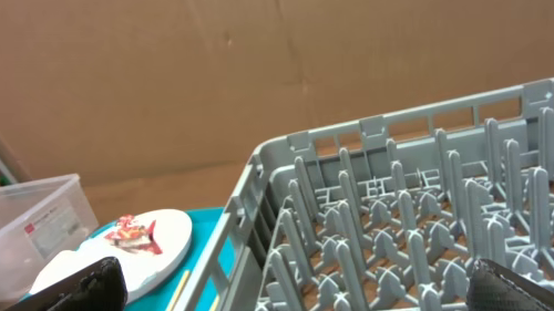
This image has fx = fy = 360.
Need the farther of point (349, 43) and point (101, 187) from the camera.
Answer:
point (101, 187)
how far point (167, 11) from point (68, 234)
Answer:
39.7 cm
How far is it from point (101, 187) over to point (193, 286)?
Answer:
67.1 cm
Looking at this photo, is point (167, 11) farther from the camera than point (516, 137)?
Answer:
yep
